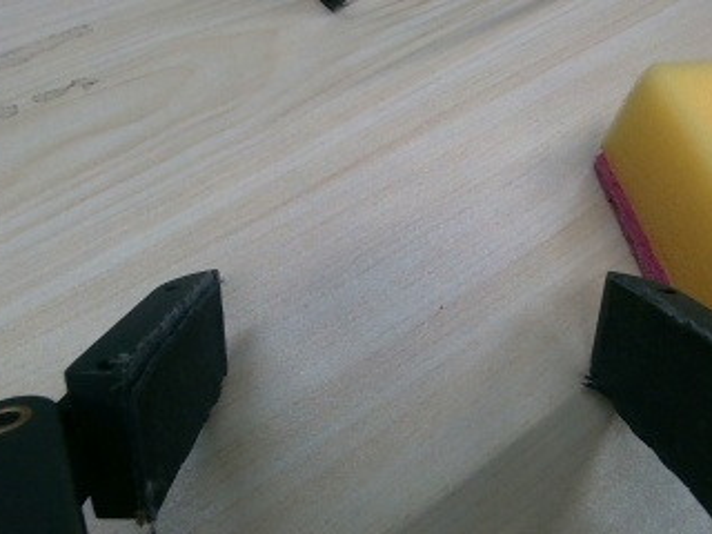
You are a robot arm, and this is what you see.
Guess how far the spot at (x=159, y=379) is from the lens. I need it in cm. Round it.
Roughly 7 cm from the viewpoint.

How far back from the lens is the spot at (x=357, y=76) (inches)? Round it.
I'd estimate 6 in.

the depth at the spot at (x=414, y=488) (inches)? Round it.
Maybe 4 in.

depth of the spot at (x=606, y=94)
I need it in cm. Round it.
It's 14 cm away.

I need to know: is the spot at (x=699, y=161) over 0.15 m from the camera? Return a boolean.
False

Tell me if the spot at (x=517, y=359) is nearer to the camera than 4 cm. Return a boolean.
False

